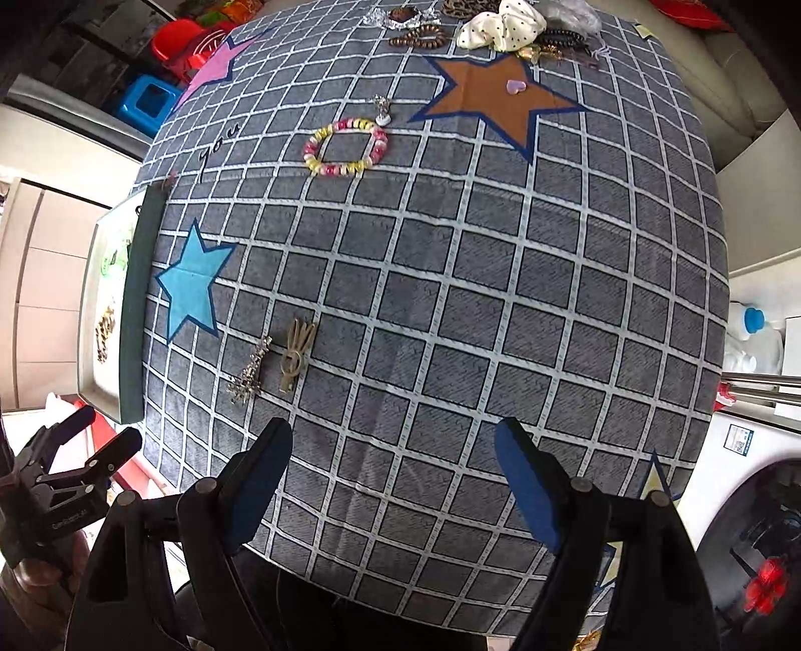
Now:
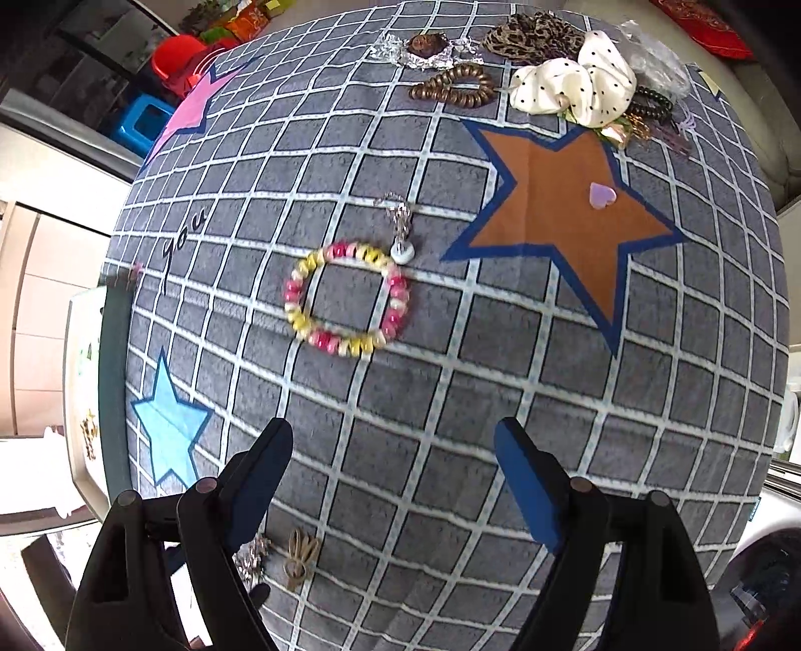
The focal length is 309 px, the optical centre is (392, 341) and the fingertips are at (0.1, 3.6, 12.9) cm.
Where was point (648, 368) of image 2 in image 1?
[561, 174]
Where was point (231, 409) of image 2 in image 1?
[254, 236]
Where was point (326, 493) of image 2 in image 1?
[325, 274]
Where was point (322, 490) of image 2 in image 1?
[322, 272]
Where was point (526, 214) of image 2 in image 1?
[463, 97]
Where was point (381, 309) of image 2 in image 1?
[370, 149]
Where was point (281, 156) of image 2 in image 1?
[300, 85]
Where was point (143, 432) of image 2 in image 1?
[164, 296]
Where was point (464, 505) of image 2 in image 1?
[432, 259]
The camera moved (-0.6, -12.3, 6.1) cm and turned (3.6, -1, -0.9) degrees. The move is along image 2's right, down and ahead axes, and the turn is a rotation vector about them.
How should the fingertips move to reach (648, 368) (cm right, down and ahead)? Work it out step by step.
Match in image 1: (561, 174)
Lens distortion: too large to triangulate
Depth ≈ 12.0 cm
Right of the camera ≈ 13.4 cm
Down from the camera ≈ 1.4 cm
Offset = (right, down, depth) - fingertips = (13.4, 1.4, 12.0) - (0.1, 3.6, 12.9) = (13.3, -2.2, -0.9) cm
Between the fingers? no
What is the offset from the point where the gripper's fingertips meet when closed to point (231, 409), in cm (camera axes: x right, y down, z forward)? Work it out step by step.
Match in image 1: (254, 236)
Lens distortion: too large to triangulate
Depth ≈ 18.2 cm
Right of the camera ≈ -10.7 cm
Down from the camera ≈ 4.5 cm
Offset = (right, down, depth) - fingertips = (-10.7, 4.5, 18.2) - (0.1, 3.6, 12.9) = (-10.8, 0.9, 5.3) cm
Between the fingers? no
